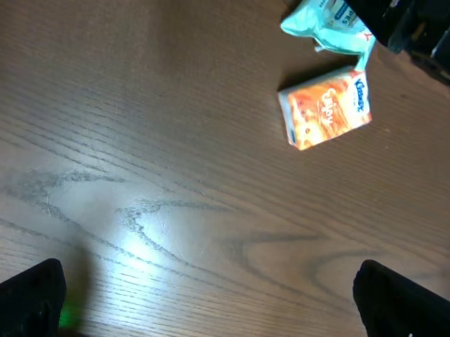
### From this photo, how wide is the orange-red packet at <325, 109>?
approx. 0.053 meters

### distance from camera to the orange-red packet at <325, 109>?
approx. 0.259 meters

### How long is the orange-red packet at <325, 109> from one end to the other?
approx. 0.075 meters

